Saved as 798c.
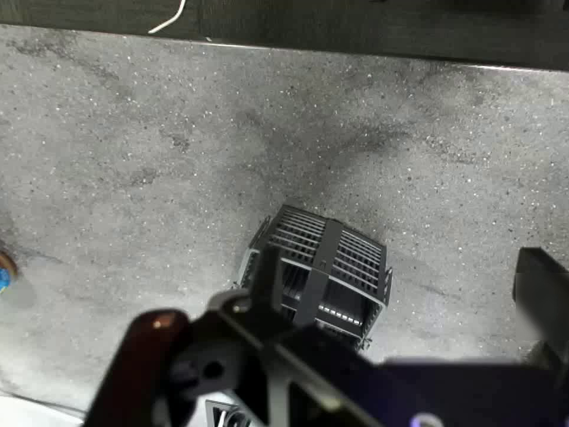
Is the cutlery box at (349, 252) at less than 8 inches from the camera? nope
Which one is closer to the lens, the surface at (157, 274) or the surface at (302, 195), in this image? surface at (302, 195)
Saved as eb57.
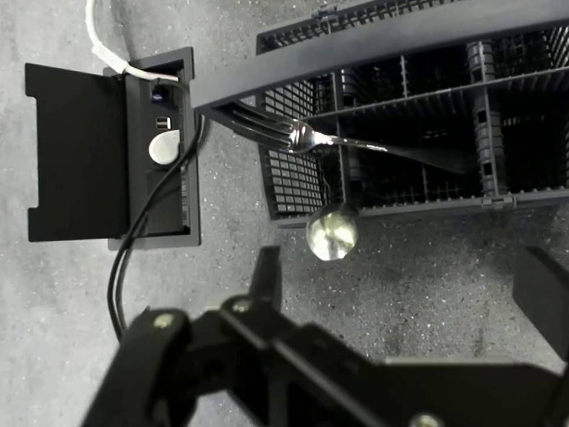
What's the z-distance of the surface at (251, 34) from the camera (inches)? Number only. 18.9
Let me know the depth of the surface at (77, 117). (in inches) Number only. 20.9
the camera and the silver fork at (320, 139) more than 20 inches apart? nope
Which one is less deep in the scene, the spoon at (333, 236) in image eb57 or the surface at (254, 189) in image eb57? spoon at (333, 236) in image eb57
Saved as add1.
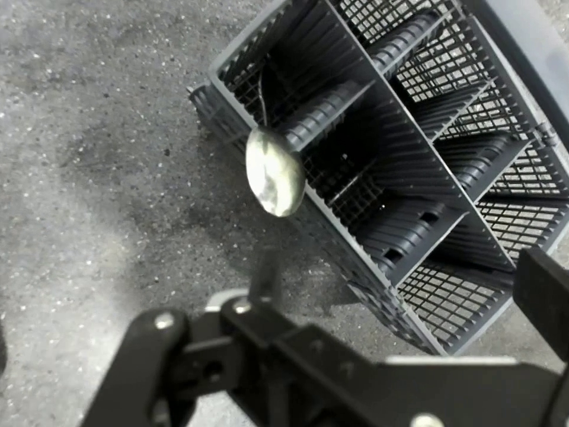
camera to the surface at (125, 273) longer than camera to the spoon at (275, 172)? yep
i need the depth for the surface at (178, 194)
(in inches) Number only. 12.9
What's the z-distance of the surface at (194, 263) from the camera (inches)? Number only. 13.1
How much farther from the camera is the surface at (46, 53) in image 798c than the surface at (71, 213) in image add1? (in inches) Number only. 8.7
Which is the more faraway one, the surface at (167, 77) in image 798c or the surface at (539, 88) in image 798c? surface at (167, 77) in image 798c
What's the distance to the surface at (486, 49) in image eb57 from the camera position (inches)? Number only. 10.7
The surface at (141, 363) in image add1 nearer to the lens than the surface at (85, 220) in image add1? yep
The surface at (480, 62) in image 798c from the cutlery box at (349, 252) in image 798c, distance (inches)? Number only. 9.4
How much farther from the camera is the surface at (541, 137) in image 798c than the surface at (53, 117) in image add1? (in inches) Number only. 5.2
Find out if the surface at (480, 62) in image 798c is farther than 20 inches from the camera nope
